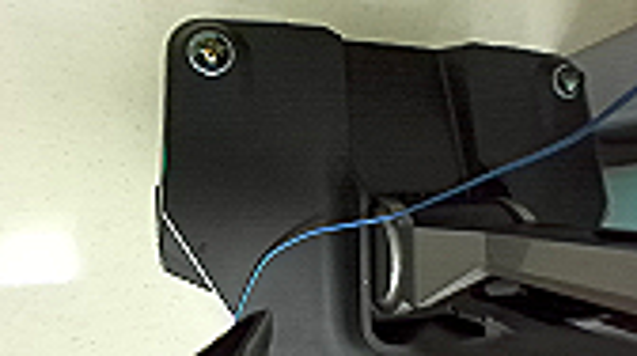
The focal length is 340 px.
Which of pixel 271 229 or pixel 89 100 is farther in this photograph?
pixel 89 100

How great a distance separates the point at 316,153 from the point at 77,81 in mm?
532

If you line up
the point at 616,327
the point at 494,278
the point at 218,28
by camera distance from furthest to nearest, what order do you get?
1. the point at 218,28
2. the point at 494,278
3. the point at 616,327

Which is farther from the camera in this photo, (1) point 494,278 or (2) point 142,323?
(2) point 142,323

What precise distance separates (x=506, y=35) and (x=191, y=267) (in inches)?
37.05

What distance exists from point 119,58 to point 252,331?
2.395 feet

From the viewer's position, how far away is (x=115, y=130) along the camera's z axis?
0.668 m

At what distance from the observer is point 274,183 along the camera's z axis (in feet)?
1.364

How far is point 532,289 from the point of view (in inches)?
11.05

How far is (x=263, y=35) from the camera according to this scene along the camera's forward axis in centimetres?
44.5

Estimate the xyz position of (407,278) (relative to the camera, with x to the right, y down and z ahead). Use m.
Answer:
(0.086, 0.097, 0.332)

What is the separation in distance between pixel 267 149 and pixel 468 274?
258mm

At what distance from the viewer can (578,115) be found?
55.3 centimetres

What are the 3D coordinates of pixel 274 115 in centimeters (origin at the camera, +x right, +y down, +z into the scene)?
(-5.4, -7.8, 43.3)

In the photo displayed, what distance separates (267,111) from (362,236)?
0.632 feet

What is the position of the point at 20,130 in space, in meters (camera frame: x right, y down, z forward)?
(-0.548, -0.087, 0.636)

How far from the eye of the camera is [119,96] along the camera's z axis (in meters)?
0.672

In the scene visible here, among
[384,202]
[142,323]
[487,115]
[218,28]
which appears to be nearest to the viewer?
[384,202]

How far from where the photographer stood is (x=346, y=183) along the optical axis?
42.0cm

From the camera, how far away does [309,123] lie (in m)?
0.439

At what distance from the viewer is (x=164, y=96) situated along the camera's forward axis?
1.347 feet

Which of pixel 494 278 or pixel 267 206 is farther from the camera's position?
pixel 267 206

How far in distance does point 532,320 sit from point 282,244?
0.248 metres
